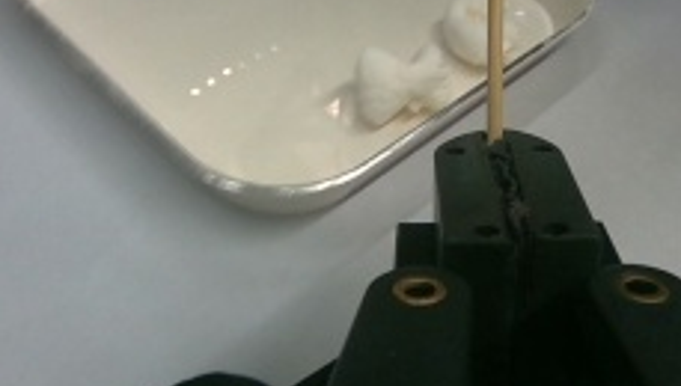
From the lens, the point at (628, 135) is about 0.190 m away.
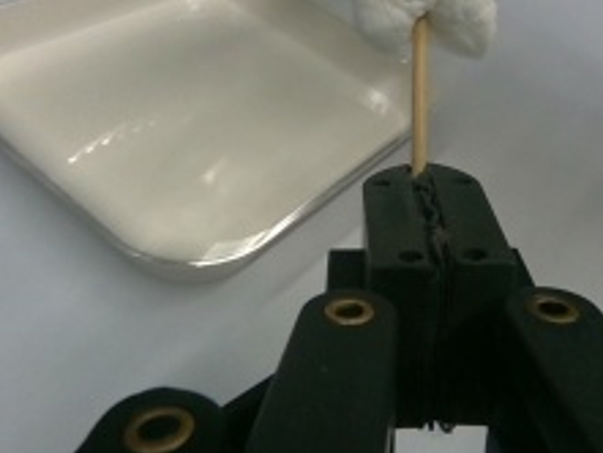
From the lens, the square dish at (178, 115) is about 0.236 m away.
